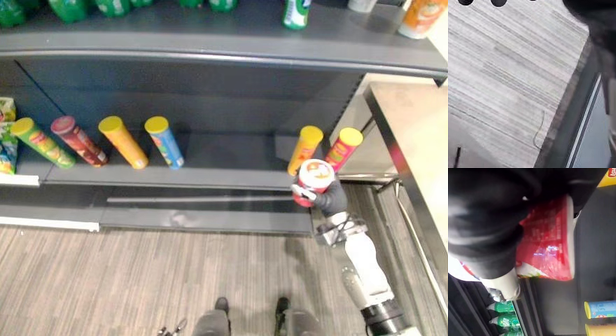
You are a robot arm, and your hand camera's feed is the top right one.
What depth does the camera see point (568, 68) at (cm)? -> Depth: 74.3 centimetres.
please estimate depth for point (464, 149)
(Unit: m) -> The depth is 0.151 metres.
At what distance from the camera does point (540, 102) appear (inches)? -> Close to 27.6 inches.
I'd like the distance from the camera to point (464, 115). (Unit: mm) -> Approximately 597 millimetres.
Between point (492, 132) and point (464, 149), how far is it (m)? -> They're about 0.496 metres apart.
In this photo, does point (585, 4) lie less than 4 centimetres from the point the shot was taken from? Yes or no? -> no
